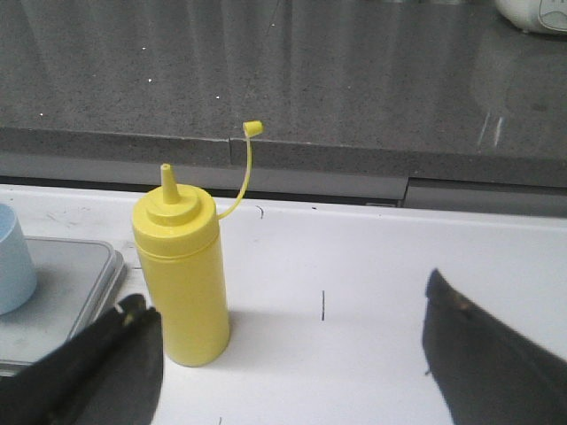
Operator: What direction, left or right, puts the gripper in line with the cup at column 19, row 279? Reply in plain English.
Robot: Left, as far as I can tell.
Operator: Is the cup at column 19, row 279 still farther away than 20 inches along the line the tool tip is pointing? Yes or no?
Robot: no
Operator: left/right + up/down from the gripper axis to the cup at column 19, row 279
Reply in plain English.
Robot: It's 9.3 inches left and 5.1 inches down.
